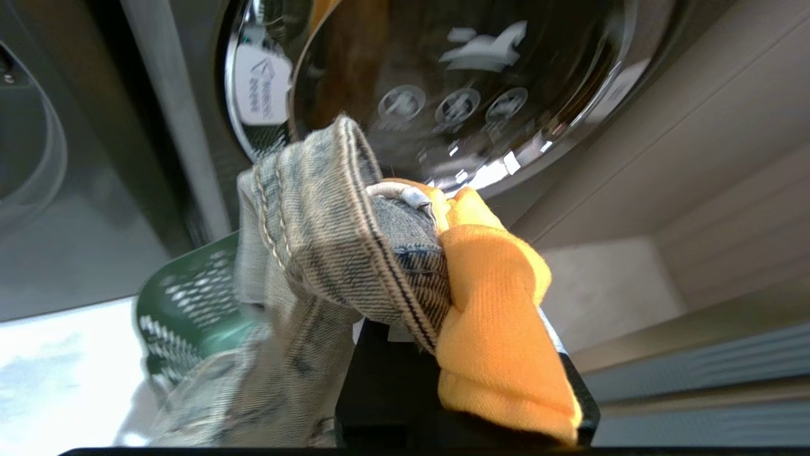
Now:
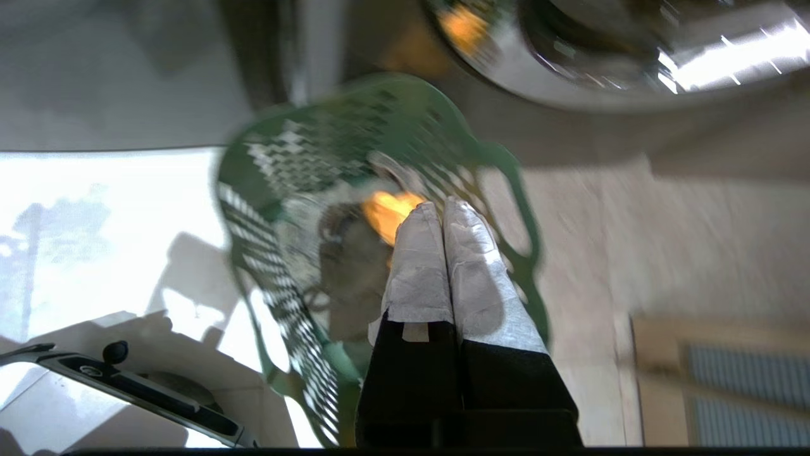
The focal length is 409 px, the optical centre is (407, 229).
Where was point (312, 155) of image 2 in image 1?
[218, 285]
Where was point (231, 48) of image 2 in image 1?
[148, 220]
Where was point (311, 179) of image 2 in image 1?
[223, 305]
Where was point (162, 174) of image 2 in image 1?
[98, 323]
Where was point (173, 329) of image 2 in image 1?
out of view
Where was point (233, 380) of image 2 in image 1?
out of view
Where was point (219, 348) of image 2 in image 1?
out of view
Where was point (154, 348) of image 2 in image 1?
out of view
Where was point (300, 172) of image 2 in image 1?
[211, 300]
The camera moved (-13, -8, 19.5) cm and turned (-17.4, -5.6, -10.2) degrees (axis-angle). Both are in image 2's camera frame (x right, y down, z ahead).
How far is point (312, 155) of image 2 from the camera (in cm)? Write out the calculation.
Match in image 1: (218, 285)
Lens distortion: small
Without the rotation = (218, 285) rotated by (17.4, 5.6, 10.2) degrees = (266, 130)
Disparity in x = 266 − 312 = -46 px
Pixels from centre = 266 − 407 = -141 px
Depth = (focal length × move right − pixels from centre × move ahead) / disparity = (409 × (-13) − (-141) × 19.5) / (-46) = (-5317 − (-2749.5)) / (-46) = -2567.5 / (-46) = 55.8 cm
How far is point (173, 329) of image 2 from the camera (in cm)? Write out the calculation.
Match in image 1: out of view, so can't triangulate
Depth ≈ 64.8 cm
